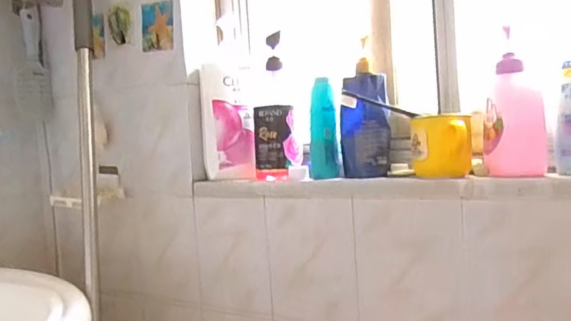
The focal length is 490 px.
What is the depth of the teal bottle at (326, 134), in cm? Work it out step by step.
Edges: (325, 76), (325, 179)
Actual size ≈ 16.1 cm
Apparent size = 179 - 76 = 103 px
Depth = focal length · actual size / apparent size = 490 · 16.1 / 103 = 76.6 cm
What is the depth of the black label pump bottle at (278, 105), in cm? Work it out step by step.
Edges: (275, 31), (281, 180)
Actual size ≈ 24.9 cm
Apparent size = √((281 - 275)² + (180 - 31)²) = 149 px
Depth = focal length · actual size / apparent size = 490 · 24.9 / 149 = 81.9 cm
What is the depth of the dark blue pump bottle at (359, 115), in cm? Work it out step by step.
Edges: (364, 55), (363, 177)
Actual size ≈ 18.6 cm
Apparent size = √((364 - 363)² + (177 - 55)²) = 122 px
Depth = focal length · actual size / apparent size = 490 · 18.6 / 122 = 74.7 cm
